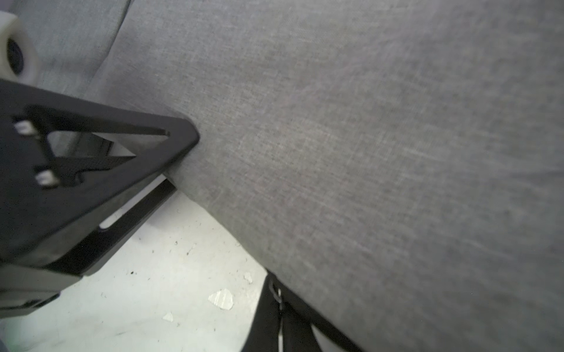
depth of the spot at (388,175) 6.7 cm or so.
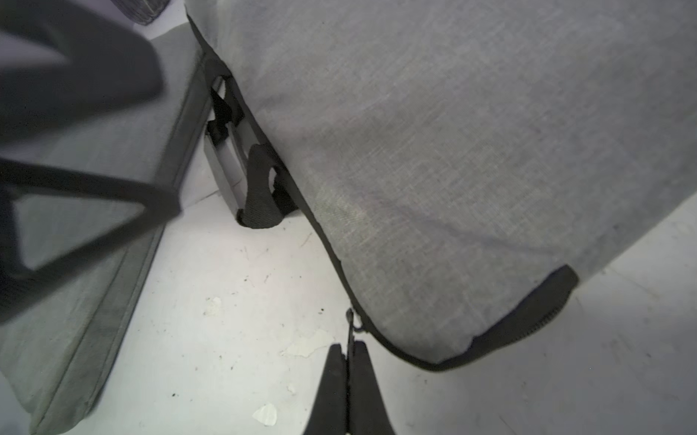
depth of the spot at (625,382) 10.6 cm or so.
